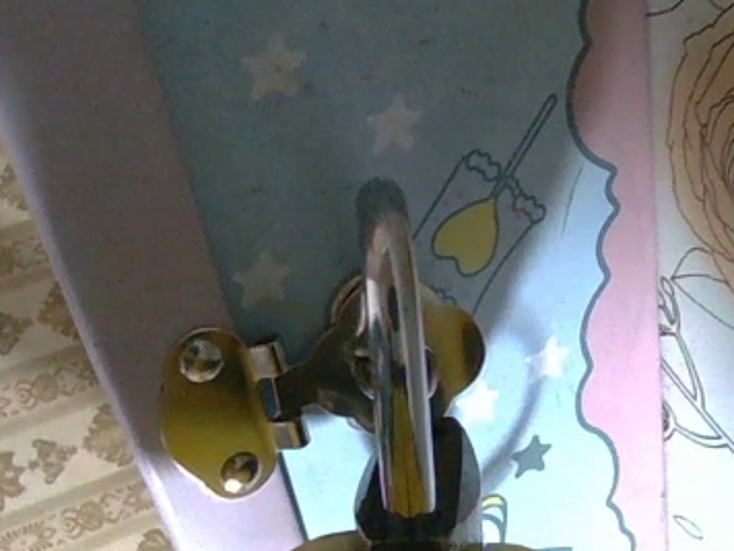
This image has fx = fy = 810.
**Question:** How far into the scene is the hasp at x=236, y=399, counting from the camera? Use a full sentence.
**Answer:** The depth of the hasp at x=236, y=399 is 4 in.

**Question:** Depth reading at pixel x=328, y=490? Use a full sentence.
**Answer:** Pixel x=328, y=490 sits 4 in from the camera.

**Question:** For my depth test, please say which of pixel x=7, y=426 and pixel x=314, y=366 is the farther object. Use a full sentence.
**Answer:** Comparing how far pixel x=7, y=426 and pixel x=314, y=366 are from the camera, the farther is pixel x=7, y=426.

**Question:** How far does the camera sit from pixel x=438, y=207? Use a full sentence.
**Answer:** Pixel x=438, y=207 appears at a camera distance of 4 in.

**Question:** Say the depth of pixel x=730, y=60. Use a full sentence.
**Answer:** Pixel x=730, y=60 appears at a camera distance of 3 in.

